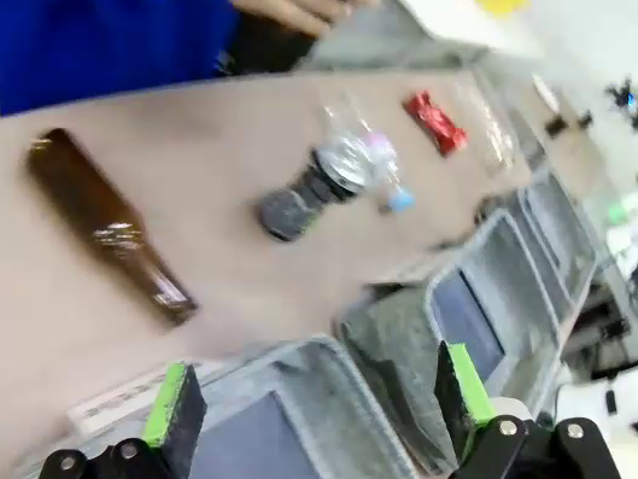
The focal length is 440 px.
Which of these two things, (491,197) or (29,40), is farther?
(491,197)

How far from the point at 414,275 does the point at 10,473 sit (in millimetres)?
425

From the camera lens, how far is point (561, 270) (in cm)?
81.2

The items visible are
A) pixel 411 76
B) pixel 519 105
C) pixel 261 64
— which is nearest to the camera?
pixel 411 76

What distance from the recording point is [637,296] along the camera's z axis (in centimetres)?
161.0

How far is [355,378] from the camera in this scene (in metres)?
0.348

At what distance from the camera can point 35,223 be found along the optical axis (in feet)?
1.043

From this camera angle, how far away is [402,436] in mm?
429

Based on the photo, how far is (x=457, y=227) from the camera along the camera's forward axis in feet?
2.184

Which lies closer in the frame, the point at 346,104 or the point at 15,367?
the point at 15,367

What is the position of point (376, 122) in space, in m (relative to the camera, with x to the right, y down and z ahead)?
(0.091, -0.182, 0.660)

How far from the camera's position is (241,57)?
985 mm

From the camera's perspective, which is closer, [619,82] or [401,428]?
[401,428]

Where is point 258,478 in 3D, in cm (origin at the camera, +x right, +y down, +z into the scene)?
(-5.0, 20.3, 33.2)

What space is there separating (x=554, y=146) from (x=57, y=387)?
6.515 ft

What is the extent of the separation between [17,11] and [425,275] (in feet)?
1.650

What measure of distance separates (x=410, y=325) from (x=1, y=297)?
1.134ft

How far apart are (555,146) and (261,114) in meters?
1.683

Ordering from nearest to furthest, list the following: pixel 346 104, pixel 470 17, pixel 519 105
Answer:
1. pixel 346 104
2. pixel 470 17
3. pixel 519 105

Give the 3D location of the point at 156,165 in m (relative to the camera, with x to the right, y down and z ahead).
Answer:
(-0.162, -0.074, 0.411)

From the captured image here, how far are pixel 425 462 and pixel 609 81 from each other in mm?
3254

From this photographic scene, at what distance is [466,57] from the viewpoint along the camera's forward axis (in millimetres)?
2703

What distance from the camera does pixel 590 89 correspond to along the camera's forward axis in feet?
8.817
